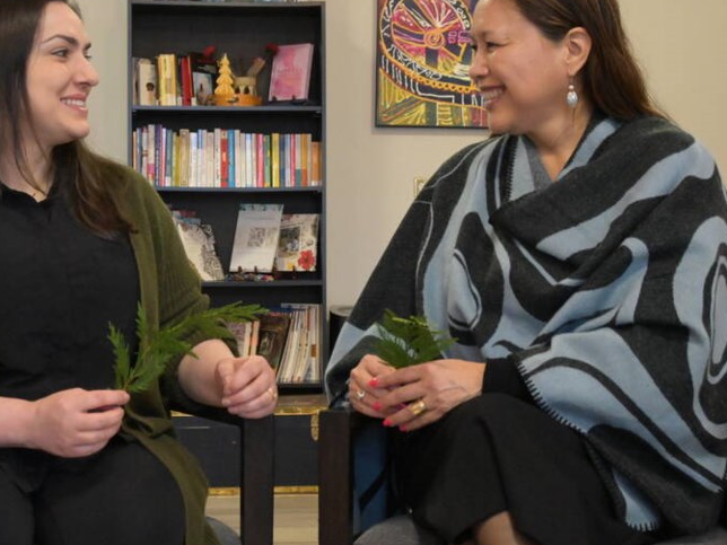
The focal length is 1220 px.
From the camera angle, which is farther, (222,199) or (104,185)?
(222,199)

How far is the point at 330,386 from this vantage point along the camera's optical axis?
207 cm

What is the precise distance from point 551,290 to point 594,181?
0.21m

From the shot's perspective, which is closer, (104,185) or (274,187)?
(104,185)

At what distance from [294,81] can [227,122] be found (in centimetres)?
34

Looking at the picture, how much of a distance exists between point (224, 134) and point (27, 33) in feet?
9.64

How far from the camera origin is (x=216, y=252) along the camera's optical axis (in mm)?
4974

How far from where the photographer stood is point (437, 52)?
5.18m

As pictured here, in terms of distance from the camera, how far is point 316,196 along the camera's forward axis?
198 inches

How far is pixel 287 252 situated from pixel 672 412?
319 centimetres

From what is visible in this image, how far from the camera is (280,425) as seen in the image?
4.43 metres

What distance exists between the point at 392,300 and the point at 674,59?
141 inches

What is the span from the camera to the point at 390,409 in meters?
1.91

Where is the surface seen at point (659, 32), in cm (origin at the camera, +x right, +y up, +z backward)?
(128, 104, -533)

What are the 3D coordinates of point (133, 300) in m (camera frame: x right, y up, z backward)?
(-0.37, -0.05, -1.94)

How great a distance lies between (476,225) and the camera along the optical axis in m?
2.14

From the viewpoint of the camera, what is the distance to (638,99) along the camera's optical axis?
84.4 inches

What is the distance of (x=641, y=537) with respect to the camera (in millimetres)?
1835

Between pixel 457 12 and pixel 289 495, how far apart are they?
2.15 meters

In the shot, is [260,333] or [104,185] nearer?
[104,185]

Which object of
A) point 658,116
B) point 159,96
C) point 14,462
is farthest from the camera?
point 159,96

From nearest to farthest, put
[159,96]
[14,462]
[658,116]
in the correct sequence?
[14,462] < [658,116] < [159,96]

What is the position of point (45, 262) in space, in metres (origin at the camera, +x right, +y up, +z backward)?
(-0.49, 0.02, -1.86)
